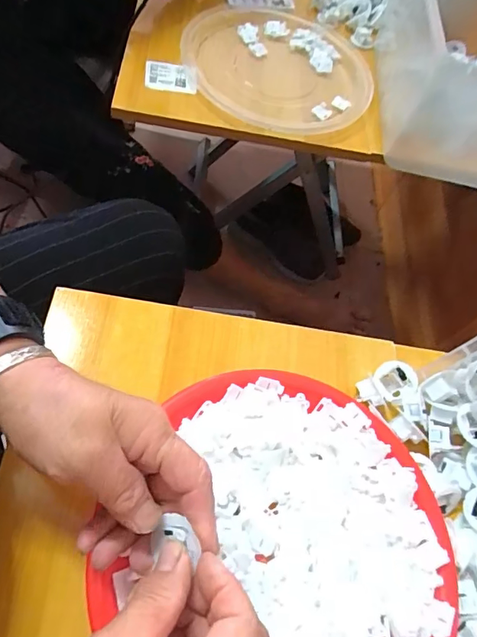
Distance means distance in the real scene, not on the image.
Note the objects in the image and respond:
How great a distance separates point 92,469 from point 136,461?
0.087 ft

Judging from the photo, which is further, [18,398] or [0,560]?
[0,560]

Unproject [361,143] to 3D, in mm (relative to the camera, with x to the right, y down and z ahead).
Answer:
(144, -207, 543)

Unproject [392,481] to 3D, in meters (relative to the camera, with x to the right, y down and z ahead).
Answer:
(0.108, 0.114, 0.341)

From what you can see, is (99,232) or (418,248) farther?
(418,248)

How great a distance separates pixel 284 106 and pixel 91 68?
444 millimetres

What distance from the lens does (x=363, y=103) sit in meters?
0.554

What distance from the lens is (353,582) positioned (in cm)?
31.2

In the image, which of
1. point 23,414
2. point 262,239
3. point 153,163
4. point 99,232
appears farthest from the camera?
point 262,239

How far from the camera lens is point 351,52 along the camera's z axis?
0.614 metres

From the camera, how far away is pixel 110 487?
22.6cm

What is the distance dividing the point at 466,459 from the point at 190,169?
37.04 inches

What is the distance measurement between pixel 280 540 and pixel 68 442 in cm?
16.9

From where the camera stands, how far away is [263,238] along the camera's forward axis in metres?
1.055

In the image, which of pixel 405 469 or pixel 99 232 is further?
pixel 99 232

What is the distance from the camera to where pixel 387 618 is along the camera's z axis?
1.003ft

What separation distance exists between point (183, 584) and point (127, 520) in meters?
0.040

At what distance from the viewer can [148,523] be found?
247 mm

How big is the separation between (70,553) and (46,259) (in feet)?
0.779

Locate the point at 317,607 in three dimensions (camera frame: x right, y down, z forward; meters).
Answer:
(0.048, 0.178, 0.302)

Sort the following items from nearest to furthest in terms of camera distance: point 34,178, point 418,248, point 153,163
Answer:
point 153,163, point 34,178, point 418,248

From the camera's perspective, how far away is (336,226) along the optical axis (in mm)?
1070

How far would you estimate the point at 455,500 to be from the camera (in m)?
0.357
